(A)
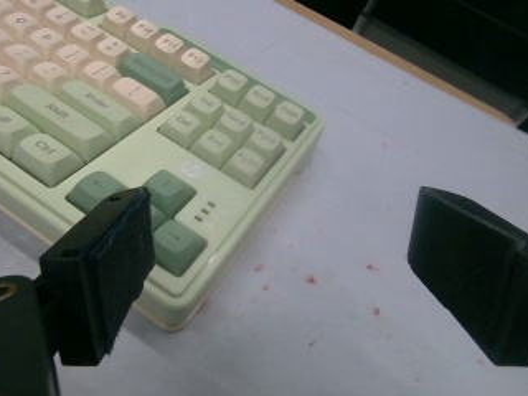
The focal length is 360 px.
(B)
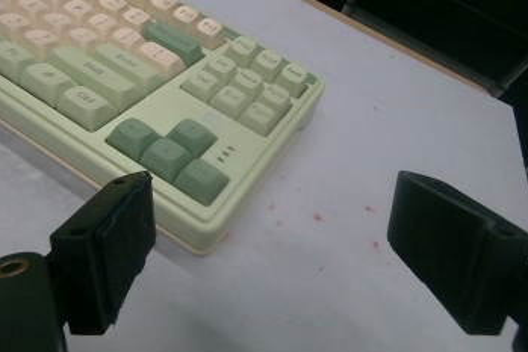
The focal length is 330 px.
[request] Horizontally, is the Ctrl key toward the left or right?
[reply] left
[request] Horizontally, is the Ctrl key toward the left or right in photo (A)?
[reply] left
